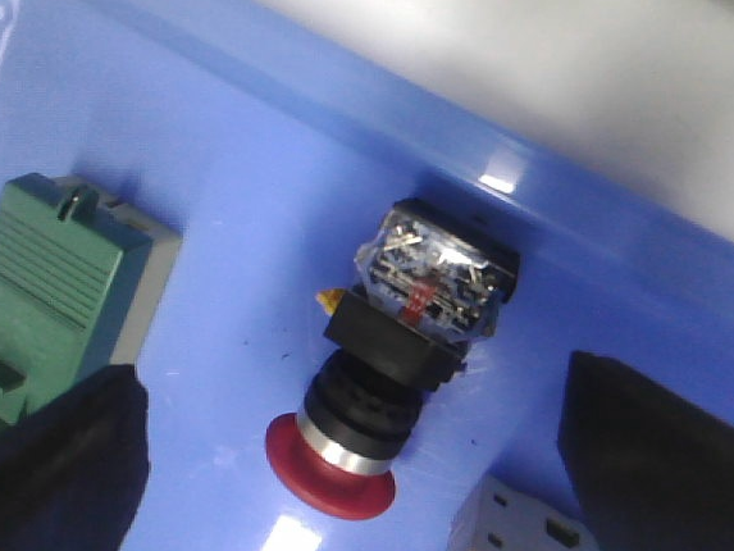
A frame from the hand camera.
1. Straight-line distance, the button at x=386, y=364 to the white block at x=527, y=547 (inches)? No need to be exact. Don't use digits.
two inches
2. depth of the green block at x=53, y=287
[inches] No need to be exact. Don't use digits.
seven inches
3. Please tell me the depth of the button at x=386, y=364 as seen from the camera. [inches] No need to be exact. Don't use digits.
six inches
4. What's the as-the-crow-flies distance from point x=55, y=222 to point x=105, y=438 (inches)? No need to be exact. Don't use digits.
four inches
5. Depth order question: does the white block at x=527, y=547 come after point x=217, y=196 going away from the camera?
nope
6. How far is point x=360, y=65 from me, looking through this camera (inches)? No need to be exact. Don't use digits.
five inches
